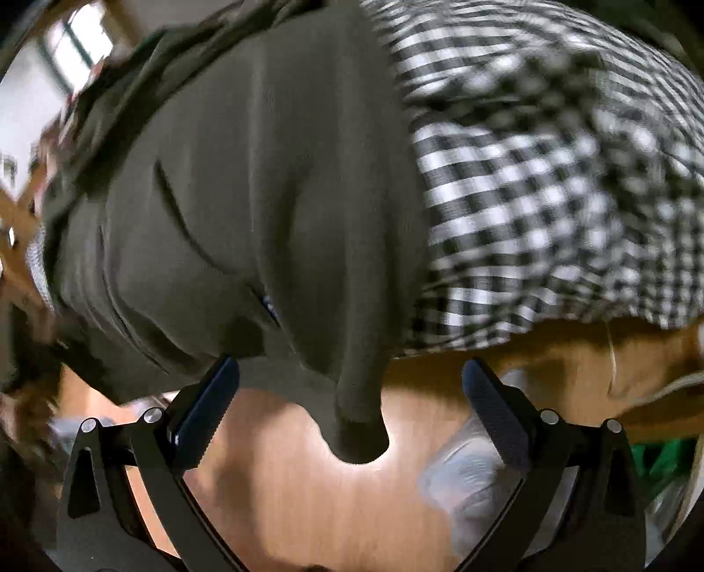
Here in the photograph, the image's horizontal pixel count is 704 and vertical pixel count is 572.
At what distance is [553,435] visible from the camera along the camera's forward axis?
0.053m

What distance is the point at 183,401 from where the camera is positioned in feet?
0.231

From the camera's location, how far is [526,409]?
0.221 feet

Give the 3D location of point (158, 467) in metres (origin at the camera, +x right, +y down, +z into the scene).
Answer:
(-0.047, 0.044, 0.041)

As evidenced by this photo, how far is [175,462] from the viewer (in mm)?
49

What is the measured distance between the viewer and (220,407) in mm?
85

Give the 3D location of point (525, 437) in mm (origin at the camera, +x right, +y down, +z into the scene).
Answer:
(49, 44, 57)

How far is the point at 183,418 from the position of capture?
0.206 ft

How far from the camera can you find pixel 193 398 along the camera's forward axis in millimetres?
73

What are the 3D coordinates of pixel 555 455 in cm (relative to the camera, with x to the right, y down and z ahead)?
(5.4, 4.5, 4.6)

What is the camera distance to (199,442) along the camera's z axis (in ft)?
0.216

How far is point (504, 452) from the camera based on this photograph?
0.064 meters
